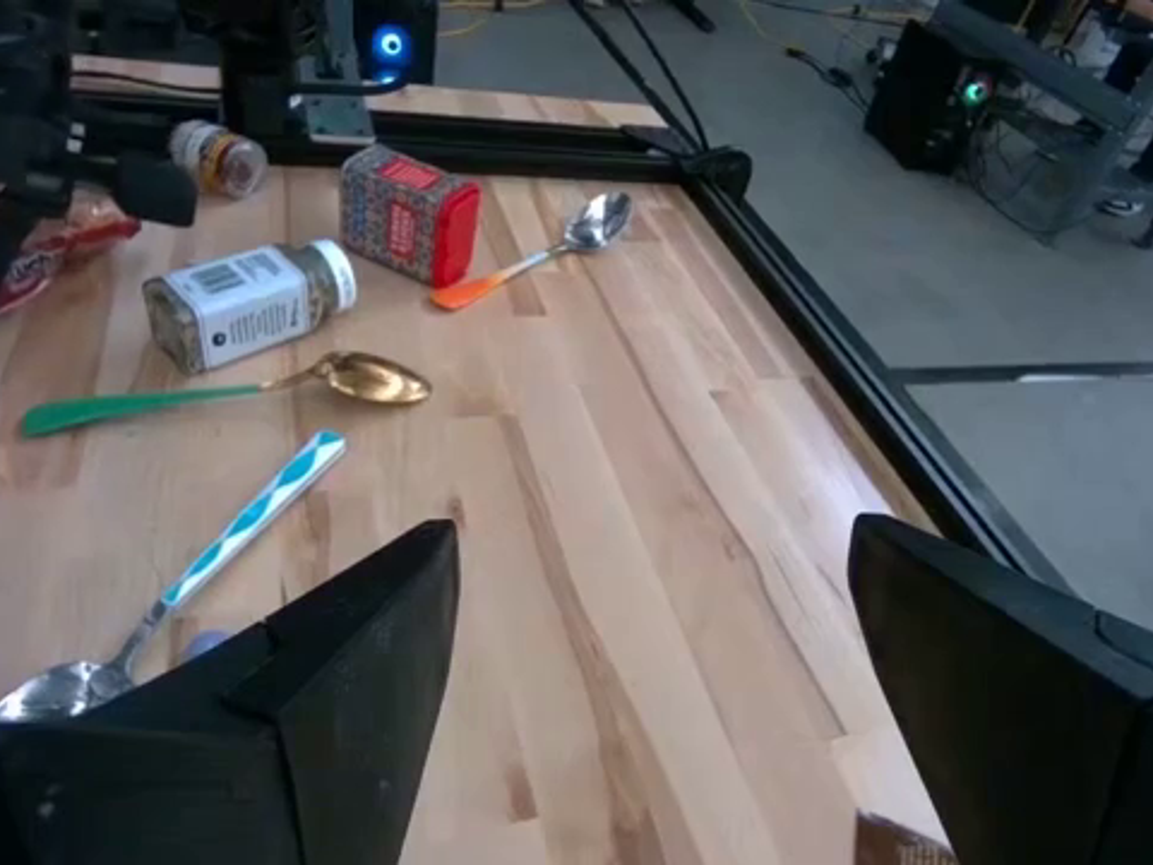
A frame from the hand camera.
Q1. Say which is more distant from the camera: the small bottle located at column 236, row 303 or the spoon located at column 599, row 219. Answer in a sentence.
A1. Between the small bottle located at column 236, row 303 and the spoon located at column 599, row 219, the more distant from the lens is the spoon.

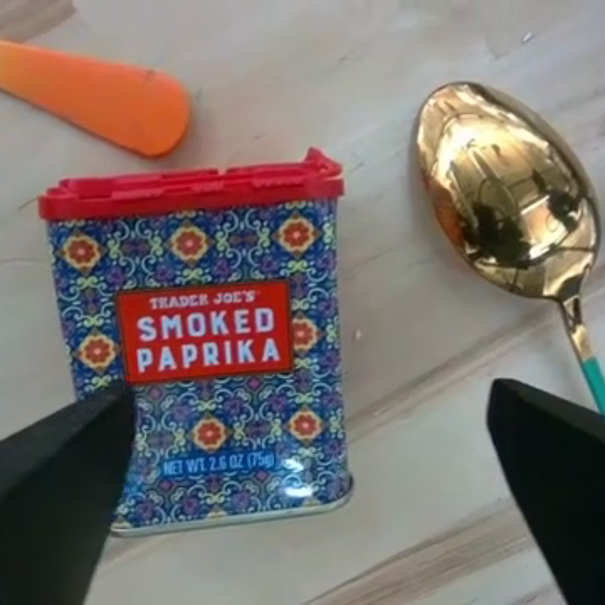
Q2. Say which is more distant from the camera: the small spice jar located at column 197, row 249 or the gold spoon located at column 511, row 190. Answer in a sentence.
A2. Between the small spice jar located at column 197, row 249 and the gold spoon located at column 511, row 190, the more distant from the lens is the gold spoon.

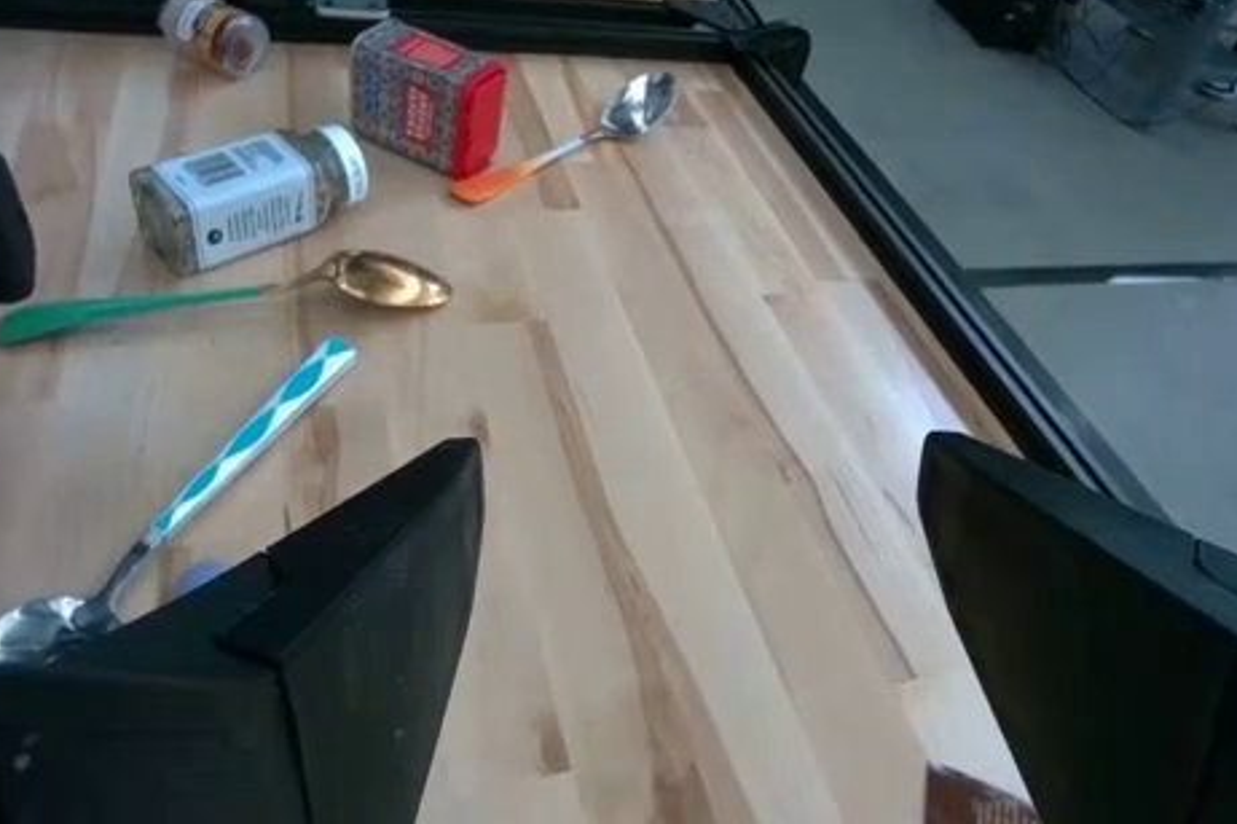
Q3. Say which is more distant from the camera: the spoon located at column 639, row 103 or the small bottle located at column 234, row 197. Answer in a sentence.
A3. Between the spoon located at column 639, row 103 and the small bottle located at column 234, row 197, the more distant from the lens is the spoon.

